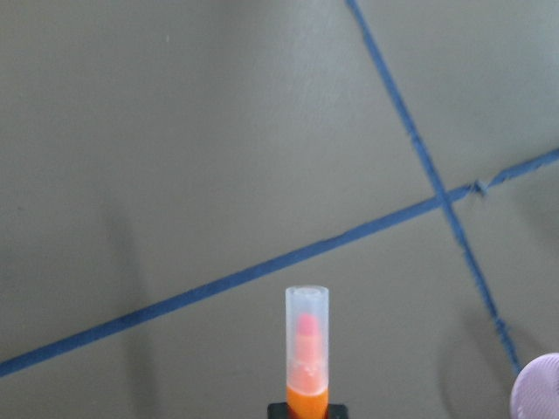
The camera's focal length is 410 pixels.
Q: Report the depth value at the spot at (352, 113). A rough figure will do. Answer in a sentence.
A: In camera coordinates, the spot at (352, 113) has a depth of 0.33 metres.
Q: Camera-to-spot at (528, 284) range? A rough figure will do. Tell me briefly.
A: The camera depth at the spot at (528, 284) is 0.31 metres.
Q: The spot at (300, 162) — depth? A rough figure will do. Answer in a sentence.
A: Along the camera's viewing axis, the spot at (300, 162) is 0.32 metres out.
